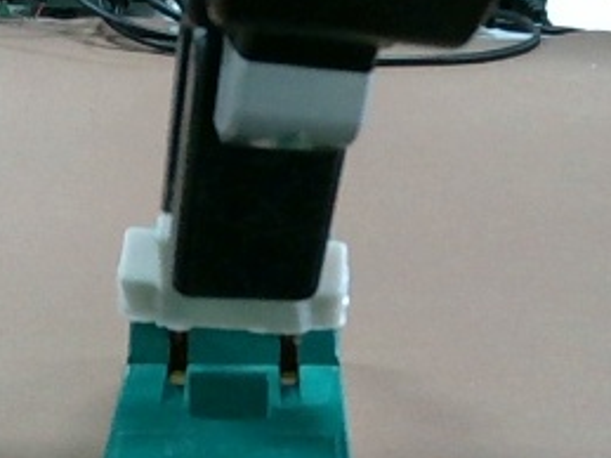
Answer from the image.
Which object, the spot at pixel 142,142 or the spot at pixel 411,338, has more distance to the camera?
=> spot at pixel 142,142
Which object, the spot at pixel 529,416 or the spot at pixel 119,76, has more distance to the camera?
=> spot at pixel 119,76
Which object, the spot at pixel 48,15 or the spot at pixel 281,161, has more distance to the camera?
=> spot at pixel 48,15
